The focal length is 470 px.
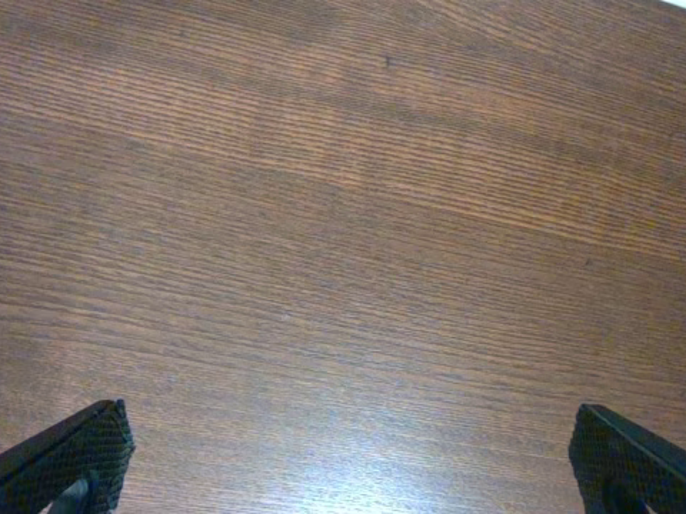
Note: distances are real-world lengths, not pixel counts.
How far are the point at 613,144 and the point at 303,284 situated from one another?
204mm

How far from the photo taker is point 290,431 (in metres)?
0.247

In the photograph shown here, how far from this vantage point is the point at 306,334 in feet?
0.813

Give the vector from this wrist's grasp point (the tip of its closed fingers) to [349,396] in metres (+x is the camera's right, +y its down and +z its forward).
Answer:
(0.003, 0.041, 0.157)

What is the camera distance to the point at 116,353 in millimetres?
233

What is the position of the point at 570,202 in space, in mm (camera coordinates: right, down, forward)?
(135, -33, 272)

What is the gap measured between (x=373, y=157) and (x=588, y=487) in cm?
19.4

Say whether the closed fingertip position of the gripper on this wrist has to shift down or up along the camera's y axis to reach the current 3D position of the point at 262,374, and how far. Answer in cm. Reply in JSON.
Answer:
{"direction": "down", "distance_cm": 2.8}

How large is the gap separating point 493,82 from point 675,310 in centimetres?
18.1

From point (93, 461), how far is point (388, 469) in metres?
0.203

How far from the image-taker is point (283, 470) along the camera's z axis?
0.247m

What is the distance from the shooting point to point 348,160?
25.0cm

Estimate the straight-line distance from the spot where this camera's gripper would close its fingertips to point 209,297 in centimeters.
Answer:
16.1

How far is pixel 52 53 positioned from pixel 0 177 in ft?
0.216

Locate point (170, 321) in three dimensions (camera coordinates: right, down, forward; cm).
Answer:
(-8.8, 3.3, 23.7)

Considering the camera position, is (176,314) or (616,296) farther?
(616,296)

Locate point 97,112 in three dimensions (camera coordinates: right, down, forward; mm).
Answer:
(-122, -72, 229)

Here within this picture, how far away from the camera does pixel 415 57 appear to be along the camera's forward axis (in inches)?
10.05

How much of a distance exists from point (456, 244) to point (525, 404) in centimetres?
10.3

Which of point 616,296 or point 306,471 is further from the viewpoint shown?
point 616,296

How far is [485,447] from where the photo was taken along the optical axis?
26.5cm

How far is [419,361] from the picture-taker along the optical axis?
0.258 metres

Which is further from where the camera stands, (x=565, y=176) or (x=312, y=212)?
(x=565, y=176)

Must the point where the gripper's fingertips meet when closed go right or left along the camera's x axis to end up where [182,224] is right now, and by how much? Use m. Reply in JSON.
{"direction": "left", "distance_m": 0.082}

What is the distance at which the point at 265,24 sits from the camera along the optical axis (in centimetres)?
24.2
